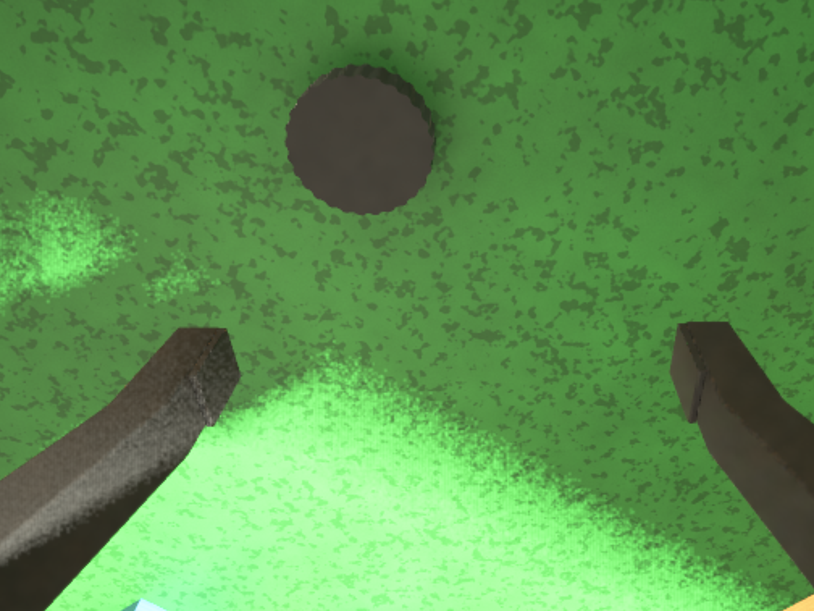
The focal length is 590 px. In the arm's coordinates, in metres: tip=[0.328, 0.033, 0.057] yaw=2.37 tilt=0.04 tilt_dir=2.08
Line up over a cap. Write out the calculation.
Cap: pixel (360, 139)
Spot straight below the gripper: (461, 138)
Error right in the picture ~ -0.035 m
Error up in the picture ~ 0.007 m
Picture right, in the arm's axes = (cos(yaw), sin(yaw)) = (cos(2.37), sin(2.37)) = (-0.717, 0.697)
Picture up, in the arm's axes = (-sin(yaw), cos(yaw)) = (-0.697, -0.717)
Move = error right * picture right + error up * picture up = -0.035 * (-0.717, 0.697) + 0.007 * (-0.697, -0.717) = (0.020, -0.029) m
Goal = tip + move = (0.328, 0.033) + (0.020, -0.029) = (0.348, 0.004) m
Distance to move = sqrt(0.020**2 + (-0.029)**2) = 0.035 m
Lined up already (within 0.02 m)? 0.035 >= 0.02, so no
